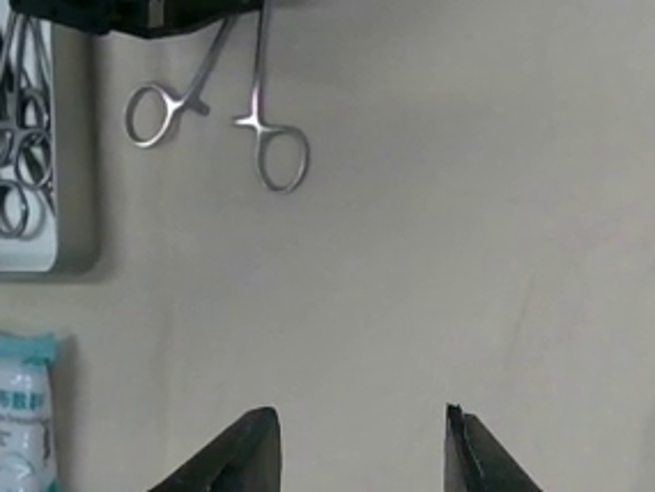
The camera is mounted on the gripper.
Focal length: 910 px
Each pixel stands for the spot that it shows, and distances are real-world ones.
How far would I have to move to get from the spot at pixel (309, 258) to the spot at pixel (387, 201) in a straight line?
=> 0.043 meters.
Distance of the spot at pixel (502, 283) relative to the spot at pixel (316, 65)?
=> 0.122 meters.
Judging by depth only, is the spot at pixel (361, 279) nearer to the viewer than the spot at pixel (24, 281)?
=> Yes.
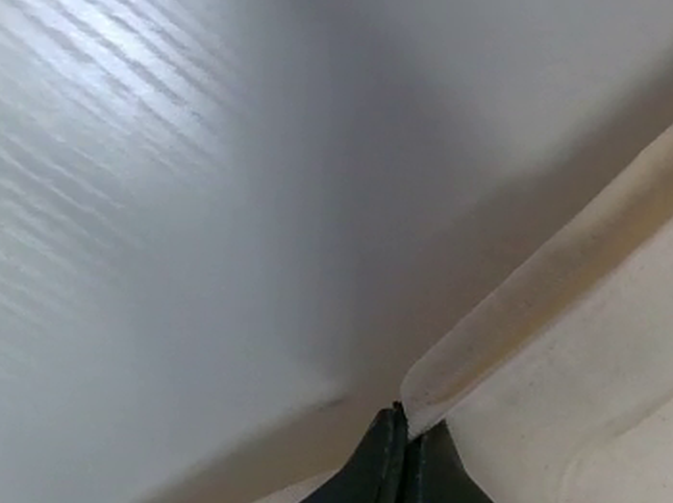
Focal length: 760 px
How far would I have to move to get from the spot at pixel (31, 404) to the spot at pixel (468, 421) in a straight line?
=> 0.099 meters.
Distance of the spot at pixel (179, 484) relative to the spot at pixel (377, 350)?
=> 0.062 meters.
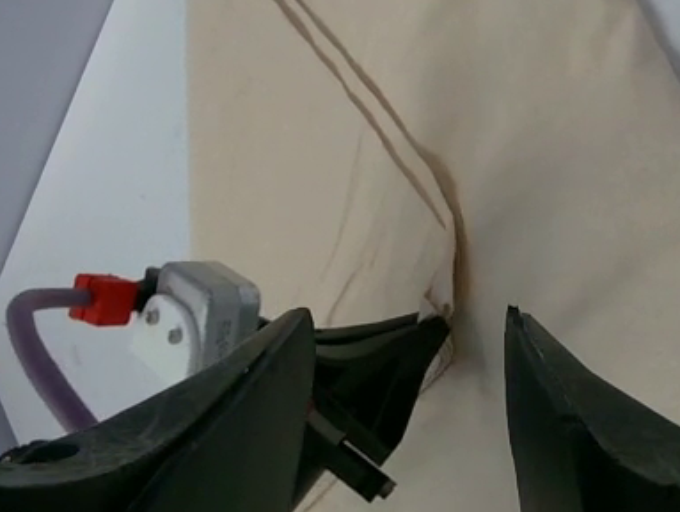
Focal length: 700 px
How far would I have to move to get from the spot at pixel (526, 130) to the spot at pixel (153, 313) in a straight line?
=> 0.208 meters.
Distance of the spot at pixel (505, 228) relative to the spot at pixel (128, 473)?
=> 0.333 meters.
